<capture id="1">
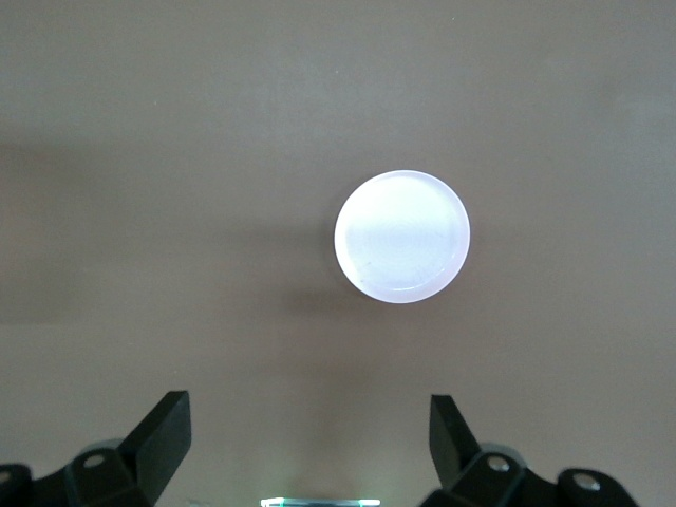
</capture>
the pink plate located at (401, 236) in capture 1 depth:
57.1 cm
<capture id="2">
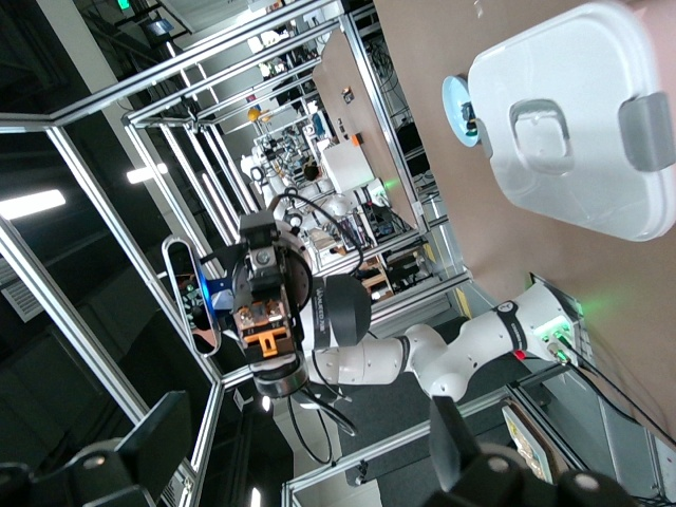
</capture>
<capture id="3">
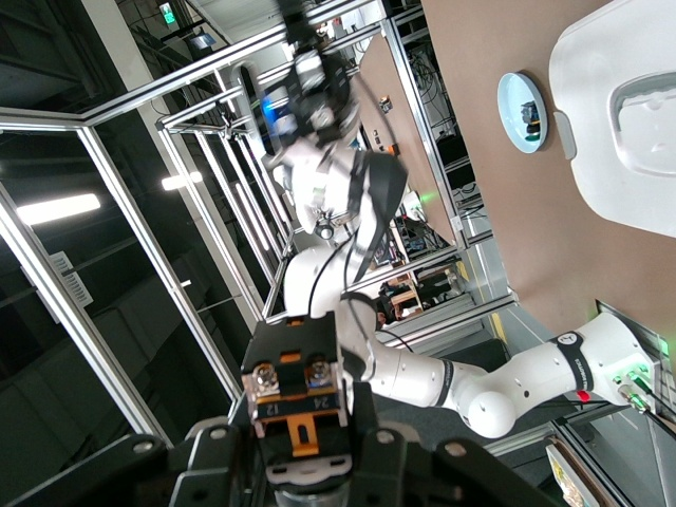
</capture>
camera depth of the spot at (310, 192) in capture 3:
51.0 cm
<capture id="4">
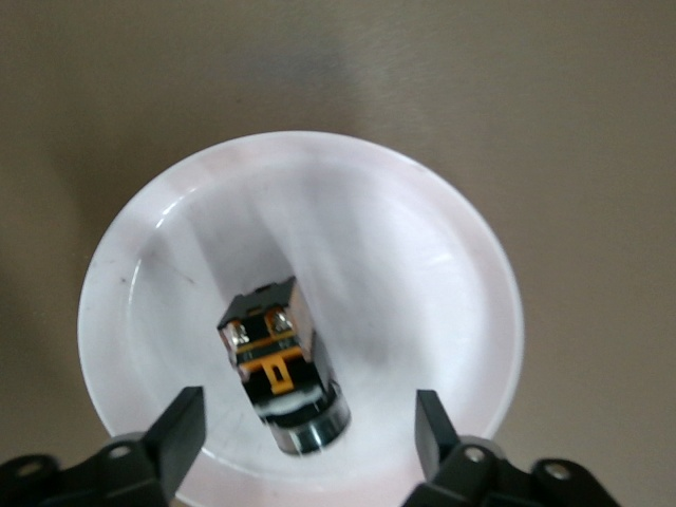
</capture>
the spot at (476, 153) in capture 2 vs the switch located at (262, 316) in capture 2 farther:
the spot at (476, 153) in capture 2
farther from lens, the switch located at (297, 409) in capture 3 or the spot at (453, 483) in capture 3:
the switch located at (297, 409) in capture 3
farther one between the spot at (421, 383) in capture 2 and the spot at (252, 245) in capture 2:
the spot at (421, 383) in capture 2
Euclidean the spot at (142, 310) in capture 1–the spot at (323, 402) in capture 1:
30.7 cm
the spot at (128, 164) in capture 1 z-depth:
55.3 cm
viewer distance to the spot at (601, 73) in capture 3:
42.4 cm
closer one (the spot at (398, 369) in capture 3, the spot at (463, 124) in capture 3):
the spot at (398, 369) in capture 3
